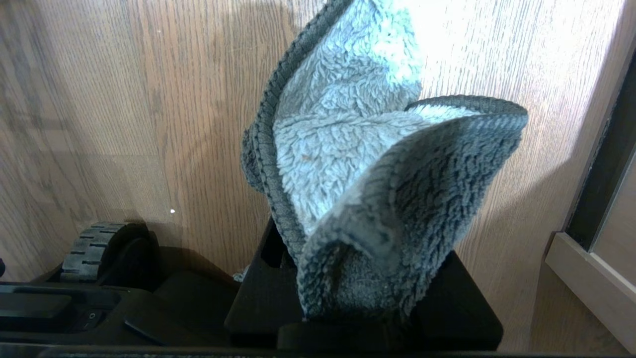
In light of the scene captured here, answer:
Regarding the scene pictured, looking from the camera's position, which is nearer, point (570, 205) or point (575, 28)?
point (575, 28)

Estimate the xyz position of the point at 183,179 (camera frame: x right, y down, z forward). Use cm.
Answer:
(-21.8, -0.5, 52.0)

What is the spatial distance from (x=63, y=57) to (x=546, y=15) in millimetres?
679

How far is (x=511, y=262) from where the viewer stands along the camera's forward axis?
0.608m

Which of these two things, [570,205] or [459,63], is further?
[570,205]

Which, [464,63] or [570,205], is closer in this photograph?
[464,63]

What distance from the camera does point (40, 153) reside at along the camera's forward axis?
0.514 meters

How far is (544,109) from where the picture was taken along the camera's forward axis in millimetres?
496

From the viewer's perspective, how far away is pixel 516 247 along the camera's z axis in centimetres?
59.9

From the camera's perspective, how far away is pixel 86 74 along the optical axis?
18.05 inches

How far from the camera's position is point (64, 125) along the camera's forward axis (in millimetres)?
493

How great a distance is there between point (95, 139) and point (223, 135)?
205mm

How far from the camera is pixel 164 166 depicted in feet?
1.678

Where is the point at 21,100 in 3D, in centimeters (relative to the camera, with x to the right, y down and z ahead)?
(-44.6, -12.4, 48.1)

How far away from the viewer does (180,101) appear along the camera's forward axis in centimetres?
46.8

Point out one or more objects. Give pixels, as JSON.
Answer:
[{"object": "cloth", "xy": [358, 174]}]

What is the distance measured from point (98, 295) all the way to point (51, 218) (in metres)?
0.267

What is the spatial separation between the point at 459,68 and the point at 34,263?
0.816 meters
